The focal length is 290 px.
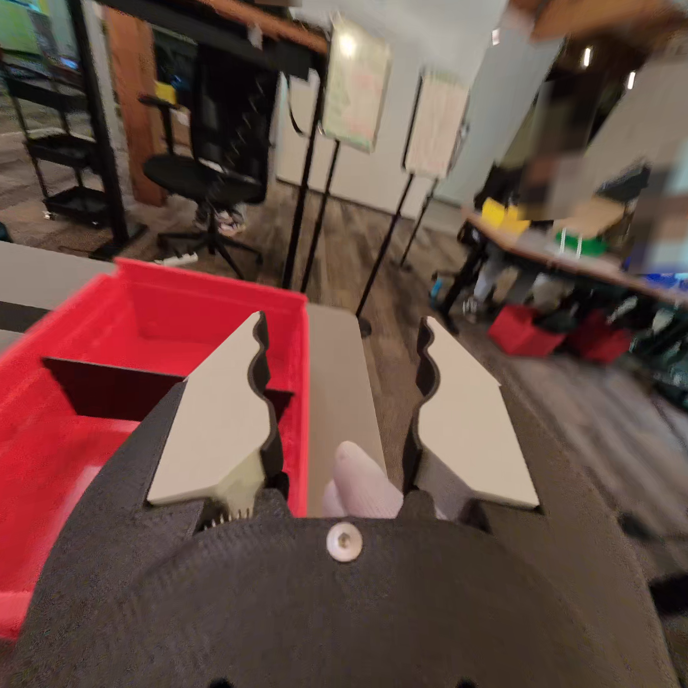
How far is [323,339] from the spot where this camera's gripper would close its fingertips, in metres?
0.332

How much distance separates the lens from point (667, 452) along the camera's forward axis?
5.971 feet

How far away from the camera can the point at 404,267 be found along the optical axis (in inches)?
114.58

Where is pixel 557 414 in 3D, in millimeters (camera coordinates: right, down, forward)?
(1316, 435, 1783)

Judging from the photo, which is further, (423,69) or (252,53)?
(423,69)

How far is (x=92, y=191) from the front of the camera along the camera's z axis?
6.464 feet

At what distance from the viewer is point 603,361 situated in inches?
98.26

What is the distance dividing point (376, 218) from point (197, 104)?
2778mm

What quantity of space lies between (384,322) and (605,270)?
1.466 m

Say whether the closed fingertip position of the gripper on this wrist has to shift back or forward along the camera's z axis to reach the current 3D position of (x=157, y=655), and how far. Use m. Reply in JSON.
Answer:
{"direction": "back", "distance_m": 0.114}

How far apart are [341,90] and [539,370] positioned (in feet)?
6.989

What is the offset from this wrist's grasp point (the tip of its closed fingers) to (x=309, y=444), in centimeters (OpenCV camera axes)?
(-4.0, 13.1, 18.0)

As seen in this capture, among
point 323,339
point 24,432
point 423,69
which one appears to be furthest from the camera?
point 423,69

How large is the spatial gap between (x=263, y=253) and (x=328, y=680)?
2457mm

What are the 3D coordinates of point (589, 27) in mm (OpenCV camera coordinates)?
(3572, -4609, 4197)

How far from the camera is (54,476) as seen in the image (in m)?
0.240

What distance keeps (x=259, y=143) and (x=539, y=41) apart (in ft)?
21.722

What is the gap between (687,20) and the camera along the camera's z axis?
4078mm

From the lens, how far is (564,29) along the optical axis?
451.3cm

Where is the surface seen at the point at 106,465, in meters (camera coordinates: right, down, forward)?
(-0.054, 0.027, 0.065)

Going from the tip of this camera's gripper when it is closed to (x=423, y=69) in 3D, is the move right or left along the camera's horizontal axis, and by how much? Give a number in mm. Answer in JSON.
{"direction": "right", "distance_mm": 920}

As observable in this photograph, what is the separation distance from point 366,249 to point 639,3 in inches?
183.90

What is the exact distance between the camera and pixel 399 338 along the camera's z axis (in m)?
1.925

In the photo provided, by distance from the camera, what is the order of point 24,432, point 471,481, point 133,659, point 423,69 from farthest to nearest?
point 423,69 > point 24,432 > point 471,481 > point 133,659

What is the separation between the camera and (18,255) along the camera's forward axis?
0.429 metres

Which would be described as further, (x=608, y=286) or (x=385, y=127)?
(x=385, y=127)
